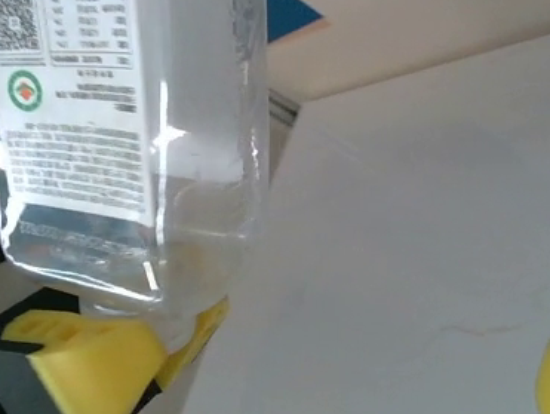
pixel (67, 126) range from camera: 16.6 cm.
pixel (242, 11) depth (from camera): 15.5 cm.
depth order pixel (541, 288) vs pixel (267, 336) - farther: Pixel (267, 336).
pixel (457, 172) range from camera: 57.8 cm.
